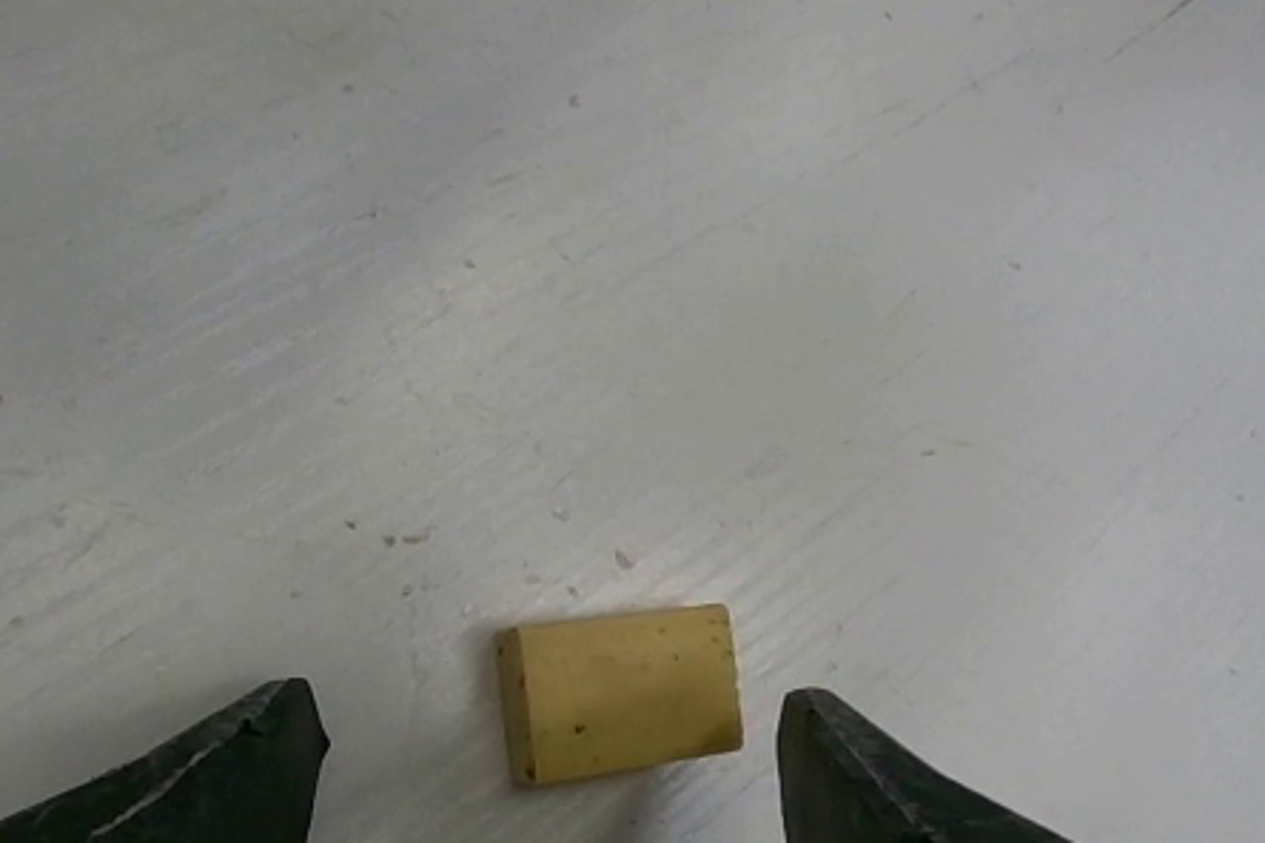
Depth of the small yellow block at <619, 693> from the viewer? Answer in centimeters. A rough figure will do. About 16 centimeters
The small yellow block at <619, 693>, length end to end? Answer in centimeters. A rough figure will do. About 3 centimeters
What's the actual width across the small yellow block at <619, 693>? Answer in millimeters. About 22 millimeters
